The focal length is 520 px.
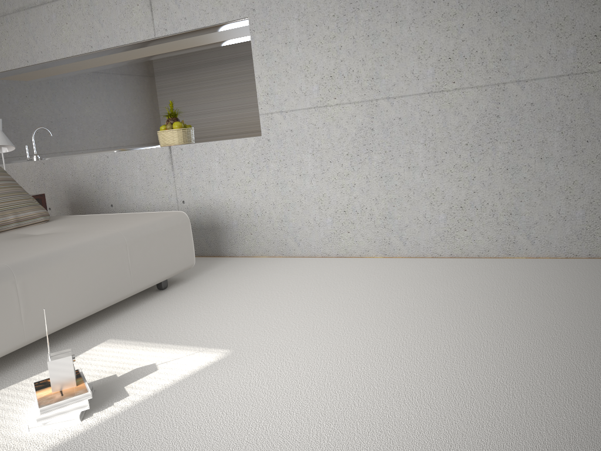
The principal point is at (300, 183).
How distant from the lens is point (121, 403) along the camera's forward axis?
6.91 ft

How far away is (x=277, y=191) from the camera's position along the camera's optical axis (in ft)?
14.0

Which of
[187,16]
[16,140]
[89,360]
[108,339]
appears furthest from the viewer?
[16,140]

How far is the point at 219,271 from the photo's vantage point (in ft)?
13.3

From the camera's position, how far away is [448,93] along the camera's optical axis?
11.8 feet

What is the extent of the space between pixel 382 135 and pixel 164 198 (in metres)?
2.12

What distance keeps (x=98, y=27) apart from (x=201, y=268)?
96.0 inches

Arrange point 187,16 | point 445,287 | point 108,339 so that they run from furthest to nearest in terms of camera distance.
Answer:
point 187,16
point 445,287
point 108,339

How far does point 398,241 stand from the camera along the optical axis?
389 cm

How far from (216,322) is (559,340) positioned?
1733mm

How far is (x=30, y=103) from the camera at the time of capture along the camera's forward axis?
7.23m

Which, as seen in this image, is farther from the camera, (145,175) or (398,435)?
(145,175)

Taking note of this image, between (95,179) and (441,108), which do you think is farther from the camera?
(95,179)

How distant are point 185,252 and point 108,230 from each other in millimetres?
645

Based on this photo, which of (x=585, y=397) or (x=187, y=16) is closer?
(x=585, y=397)

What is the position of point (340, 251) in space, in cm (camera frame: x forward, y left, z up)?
(409, -32, -53)

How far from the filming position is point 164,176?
4.71m

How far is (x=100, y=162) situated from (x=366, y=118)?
106 inches

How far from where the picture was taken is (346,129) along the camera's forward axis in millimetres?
3938

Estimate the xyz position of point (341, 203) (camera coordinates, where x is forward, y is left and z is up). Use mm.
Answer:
(4040, -318, -152)

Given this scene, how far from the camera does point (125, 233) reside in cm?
331

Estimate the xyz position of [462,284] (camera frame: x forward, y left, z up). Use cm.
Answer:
(312, -98, -60)

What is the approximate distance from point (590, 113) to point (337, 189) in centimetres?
179
